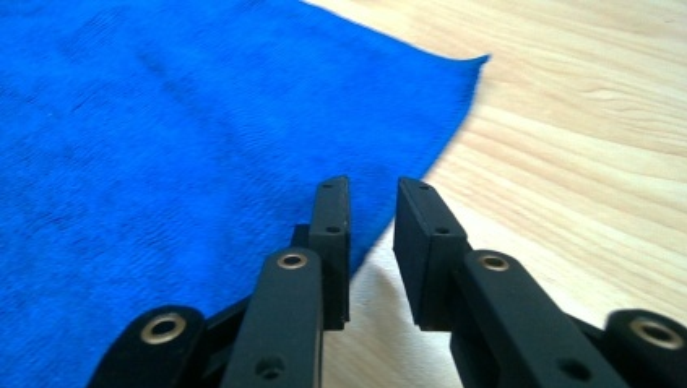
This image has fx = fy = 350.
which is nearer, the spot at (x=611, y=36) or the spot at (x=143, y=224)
spot at (x=143, y=224)
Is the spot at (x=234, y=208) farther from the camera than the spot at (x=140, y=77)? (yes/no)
No
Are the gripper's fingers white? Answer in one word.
Black
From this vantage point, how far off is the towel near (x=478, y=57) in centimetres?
17.9
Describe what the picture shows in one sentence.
A black two-fingered gripper is held over a blue cloth lying on a light wood-grain surface.
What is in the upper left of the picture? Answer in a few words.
A blue cloth
